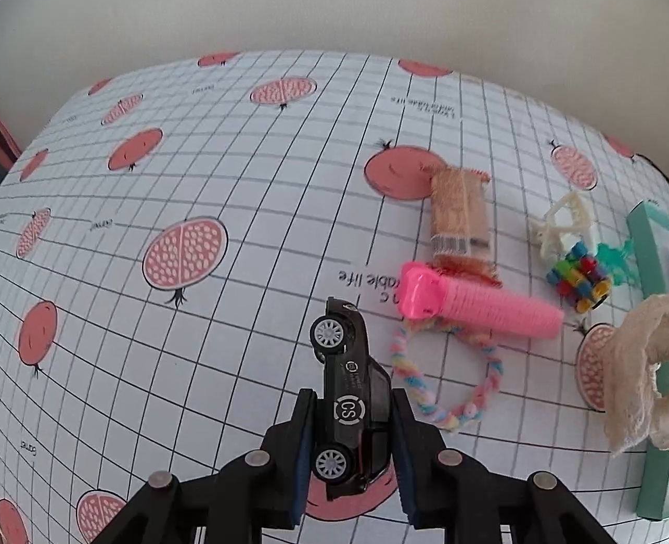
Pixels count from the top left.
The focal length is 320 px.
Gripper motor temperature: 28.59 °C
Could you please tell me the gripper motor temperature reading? 28.59 °C
camera to the pink hair roller at column 485, row 310 distance pls
I need it in millimetres. A rough figure will do. 162 mm
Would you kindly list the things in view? Toy car, gripper, snack packet, pink plastic item, braided loop, colourful beads or blocks, beige cloth, teal-edged object, patterned tablecloth
Who's closer to the camera, the black toy car at column 350, row 402 or the cracker packet at column 460, row 214? the black toy car
Find the distance between the point at column 137, row 375 and the camera. I need it in millimetres. A rough figure will do. 176 mm
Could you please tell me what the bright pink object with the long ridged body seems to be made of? Plastic, it seems
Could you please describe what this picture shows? A black gripper holds a small black toy car above a white gridded tablecloth with a red fruit pattern, with a packet, a pink plastic item, a pastel braided loop and other small things lying to the right.
